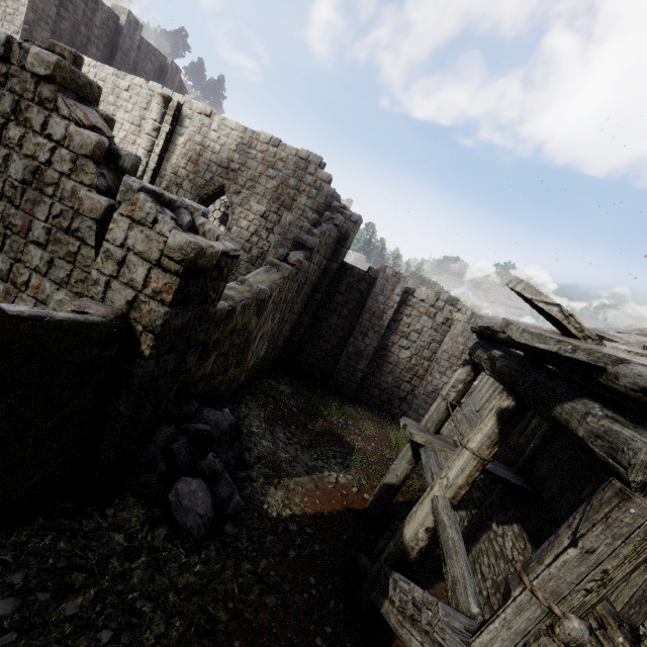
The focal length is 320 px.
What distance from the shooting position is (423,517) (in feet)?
16.0

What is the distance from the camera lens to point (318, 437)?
10.1 metres

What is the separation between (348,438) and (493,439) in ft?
24.3

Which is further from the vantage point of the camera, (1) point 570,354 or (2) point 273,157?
(2) point 273,157

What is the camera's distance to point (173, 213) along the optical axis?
5312 millimetres

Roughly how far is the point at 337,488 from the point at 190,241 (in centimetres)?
698

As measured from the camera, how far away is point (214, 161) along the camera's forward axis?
14.7 meters

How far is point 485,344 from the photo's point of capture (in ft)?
20.5

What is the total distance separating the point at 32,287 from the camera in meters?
5.39

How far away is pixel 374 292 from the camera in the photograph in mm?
14695

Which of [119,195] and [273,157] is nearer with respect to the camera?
[119,195]

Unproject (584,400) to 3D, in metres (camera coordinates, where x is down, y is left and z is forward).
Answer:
(0.75, -2.53, 3.13)

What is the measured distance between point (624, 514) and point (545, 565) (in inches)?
27.8

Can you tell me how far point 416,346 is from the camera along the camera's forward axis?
15617 millimetres

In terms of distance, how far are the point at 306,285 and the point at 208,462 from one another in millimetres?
7795

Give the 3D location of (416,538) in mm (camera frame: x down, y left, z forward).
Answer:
(3261, -1404, 4910)

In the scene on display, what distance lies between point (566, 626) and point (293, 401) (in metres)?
10.2

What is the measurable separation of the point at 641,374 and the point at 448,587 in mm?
2783

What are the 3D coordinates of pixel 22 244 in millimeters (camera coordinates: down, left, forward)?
(-1315, 4983, 5359)

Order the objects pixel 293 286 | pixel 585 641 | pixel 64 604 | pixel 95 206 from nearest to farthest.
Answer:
pixel 585 641, pixel 64 604, pixel 95 206, pixel 293 286

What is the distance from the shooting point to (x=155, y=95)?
14.6m

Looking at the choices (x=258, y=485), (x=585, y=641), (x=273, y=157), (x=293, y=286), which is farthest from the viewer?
(x=273, y=157)

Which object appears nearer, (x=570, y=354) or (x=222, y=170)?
(x=570, y=354)
